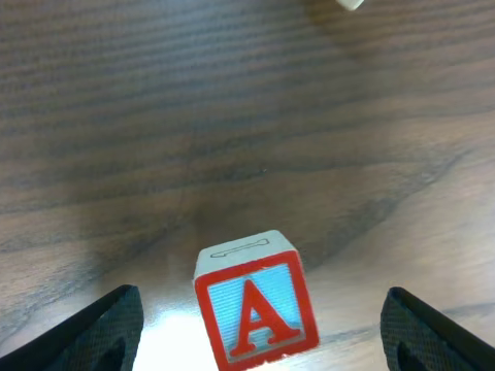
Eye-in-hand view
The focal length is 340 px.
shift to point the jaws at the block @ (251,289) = 0.0 inches left, 0.4 inches up
